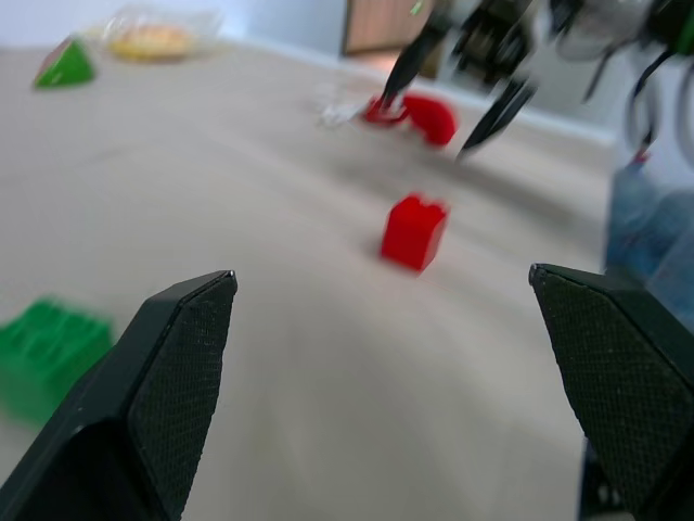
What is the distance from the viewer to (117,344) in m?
0.067

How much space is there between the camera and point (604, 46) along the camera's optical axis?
322 millimetres

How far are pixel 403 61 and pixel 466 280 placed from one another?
206 millimetres

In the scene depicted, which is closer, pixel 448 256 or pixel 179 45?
pixel 448 256

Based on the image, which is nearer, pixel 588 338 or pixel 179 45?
pixel 588 338

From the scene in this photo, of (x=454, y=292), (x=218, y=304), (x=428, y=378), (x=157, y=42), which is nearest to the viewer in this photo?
(x=218, y=304)

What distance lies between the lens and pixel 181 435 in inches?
2.74

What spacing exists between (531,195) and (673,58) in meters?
0.140

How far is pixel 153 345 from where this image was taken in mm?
65

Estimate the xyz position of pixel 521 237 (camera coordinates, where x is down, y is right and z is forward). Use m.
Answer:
(-0.019, 0.132, 0.326)

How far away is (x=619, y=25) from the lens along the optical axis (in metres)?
0.307

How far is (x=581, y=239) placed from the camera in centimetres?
34.0

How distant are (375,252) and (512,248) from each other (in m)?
0.105

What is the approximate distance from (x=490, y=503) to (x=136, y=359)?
0.487 ft

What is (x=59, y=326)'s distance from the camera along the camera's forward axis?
0.509 ft

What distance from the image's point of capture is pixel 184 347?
2.85 inches

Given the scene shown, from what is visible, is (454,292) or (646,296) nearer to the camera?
(646,296)

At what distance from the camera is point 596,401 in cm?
7.6

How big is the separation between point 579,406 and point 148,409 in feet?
0.251

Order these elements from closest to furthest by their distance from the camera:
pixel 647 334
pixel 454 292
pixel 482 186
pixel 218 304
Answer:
pixel 647 334, pixel 218 304, pixel 454 292, pixel 482 186

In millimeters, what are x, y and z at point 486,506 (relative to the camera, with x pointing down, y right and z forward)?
(91, 51, 158)

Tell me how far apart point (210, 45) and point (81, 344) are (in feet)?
2.337

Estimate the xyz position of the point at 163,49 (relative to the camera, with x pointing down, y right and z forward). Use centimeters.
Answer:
(-32.2, -28.0, 63.8)
